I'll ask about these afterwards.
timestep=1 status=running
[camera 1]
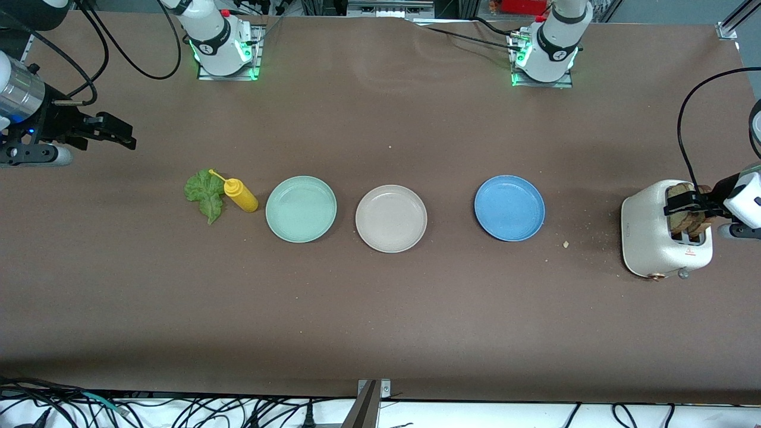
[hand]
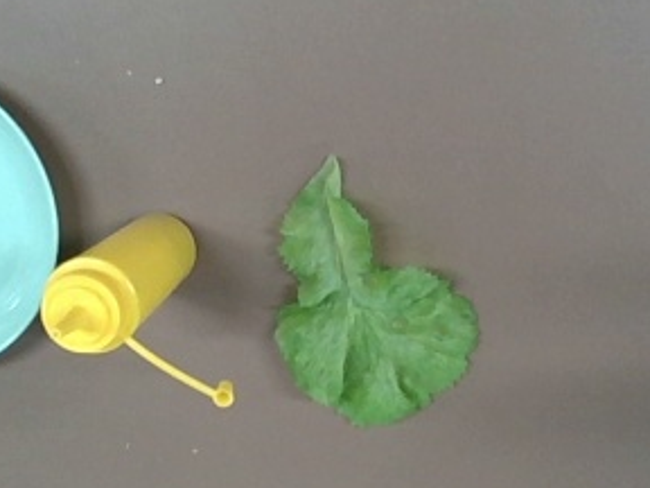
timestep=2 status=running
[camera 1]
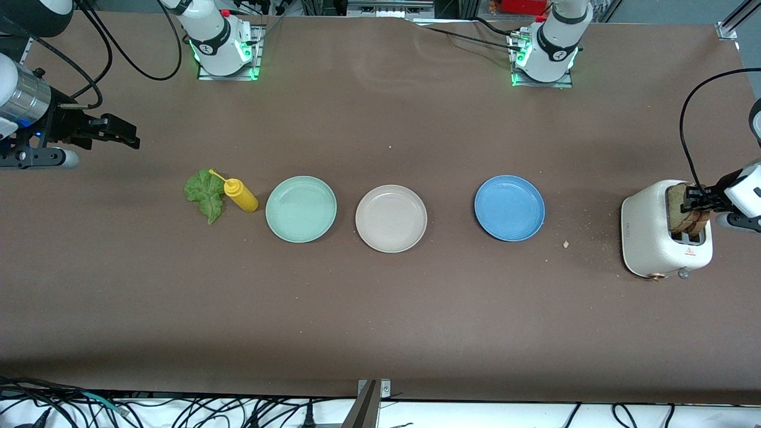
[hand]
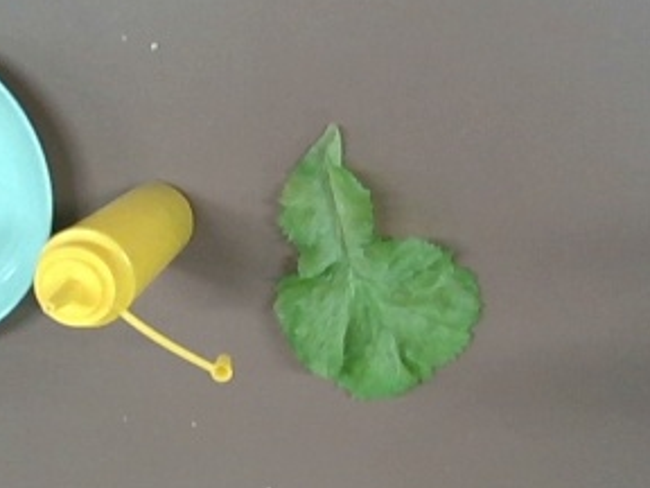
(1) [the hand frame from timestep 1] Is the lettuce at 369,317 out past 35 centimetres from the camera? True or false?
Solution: True
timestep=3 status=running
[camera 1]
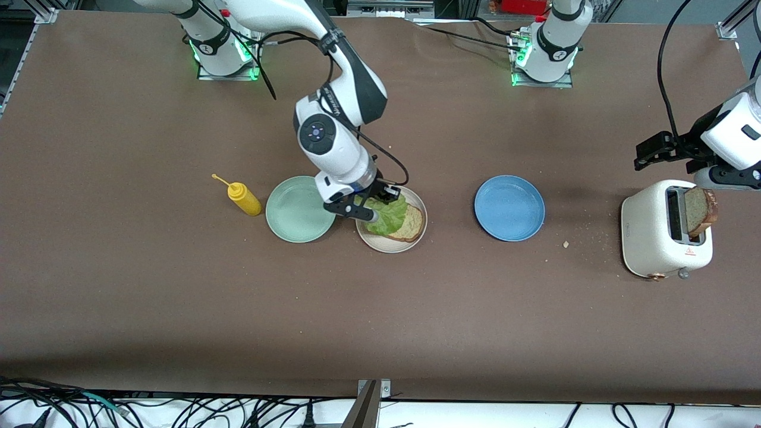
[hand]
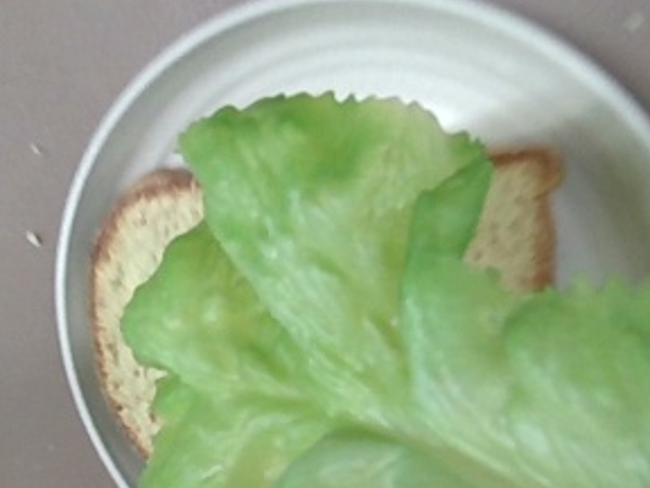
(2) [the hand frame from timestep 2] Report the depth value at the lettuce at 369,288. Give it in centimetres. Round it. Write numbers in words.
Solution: Fifty-three centimetres
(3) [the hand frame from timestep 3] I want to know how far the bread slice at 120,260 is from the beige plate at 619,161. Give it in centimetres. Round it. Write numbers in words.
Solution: Fifteen centimetres
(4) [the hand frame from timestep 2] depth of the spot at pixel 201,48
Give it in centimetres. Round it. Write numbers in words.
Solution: Fifty-one centimetres
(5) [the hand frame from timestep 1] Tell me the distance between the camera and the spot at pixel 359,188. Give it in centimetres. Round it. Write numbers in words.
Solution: Fifty-four centimetres
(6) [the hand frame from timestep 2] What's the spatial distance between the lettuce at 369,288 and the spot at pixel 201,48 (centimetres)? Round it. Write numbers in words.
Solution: Seventeen centimetres
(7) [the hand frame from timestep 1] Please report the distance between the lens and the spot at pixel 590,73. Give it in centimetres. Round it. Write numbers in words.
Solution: Fifty-one centimetres
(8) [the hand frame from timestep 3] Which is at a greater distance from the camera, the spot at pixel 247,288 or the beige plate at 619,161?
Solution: The beige plate at 619,161
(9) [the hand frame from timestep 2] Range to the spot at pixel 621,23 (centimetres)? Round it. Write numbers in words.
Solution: Fifty centimetres
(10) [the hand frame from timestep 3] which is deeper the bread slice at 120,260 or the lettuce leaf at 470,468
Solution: The bread slice
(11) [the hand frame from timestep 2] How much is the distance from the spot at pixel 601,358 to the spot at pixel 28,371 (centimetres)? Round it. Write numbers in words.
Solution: Thirty-seven centimetres
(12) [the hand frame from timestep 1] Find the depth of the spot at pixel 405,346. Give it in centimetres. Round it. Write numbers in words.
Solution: Fifty-five centimetres
